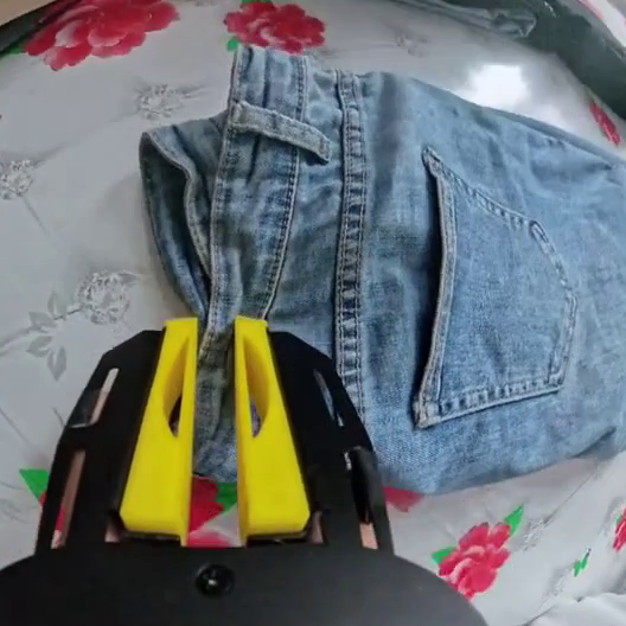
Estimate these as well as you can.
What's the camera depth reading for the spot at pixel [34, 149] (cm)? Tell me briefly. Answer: 18.9 cm.
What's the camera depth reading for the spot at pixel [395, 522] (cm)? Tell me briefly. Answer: 24.0 cm.
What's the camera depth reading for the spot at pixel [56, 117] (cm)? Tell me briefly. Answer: 19.5 cm.
